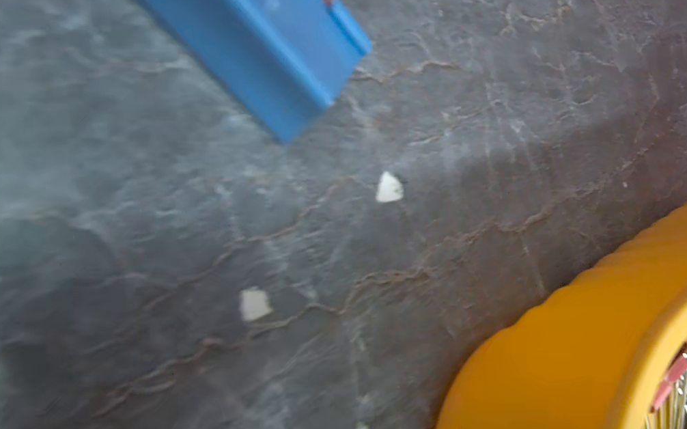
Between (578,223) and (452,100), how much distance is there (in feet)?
0.243

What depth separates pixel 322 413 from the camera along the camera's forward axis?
0.116m

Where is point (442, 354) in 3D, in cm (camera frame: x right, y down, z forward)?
(3.1, 4.1, 13.6)

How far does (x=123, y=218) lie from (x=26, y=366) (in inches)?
1.21

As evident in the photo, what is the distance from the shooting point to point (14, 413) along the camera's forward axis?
9.1 cm

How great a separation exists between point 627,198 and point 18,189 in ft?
0.690

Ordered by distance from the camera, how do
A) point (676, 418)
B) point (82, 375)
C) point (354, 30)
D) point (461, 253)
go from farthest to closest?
point (676, 418) > point (461, 253) > point (354, 30) > point (82, 375)

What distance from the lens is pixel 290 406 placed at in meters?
0.113

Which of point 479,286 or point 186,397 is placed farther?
point 479,286

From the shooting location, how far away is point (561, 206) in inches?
6.69

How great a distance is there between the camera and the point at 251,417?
10.8 cm

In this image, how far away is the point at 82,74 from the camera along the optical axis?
0.341 ft

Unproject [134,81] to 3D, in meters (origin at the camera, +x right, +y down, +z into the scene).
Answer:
(-0.043, -0.026, 0.108)

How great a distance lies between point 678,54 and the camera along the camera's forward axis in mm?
226

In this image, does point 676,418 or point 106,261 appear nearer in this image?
point 106,261

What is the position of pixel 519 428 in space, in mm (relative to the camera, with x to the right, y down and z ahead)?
(41, 46, 97)

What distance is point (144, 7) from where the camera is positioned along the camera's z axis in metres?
0.111

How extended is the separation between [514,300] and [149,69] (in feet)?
0.404

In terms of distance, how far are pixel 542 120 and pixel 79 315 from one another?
155mm

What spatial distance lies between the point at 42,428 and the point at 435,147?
0.375ft

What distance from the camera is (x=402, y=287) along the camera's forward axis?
0.132 metres

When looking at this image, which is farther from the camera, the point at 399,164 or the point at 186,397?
the point at 399,164

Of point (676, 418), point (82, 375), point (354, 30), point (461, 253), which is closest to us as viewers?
point (82, 375)
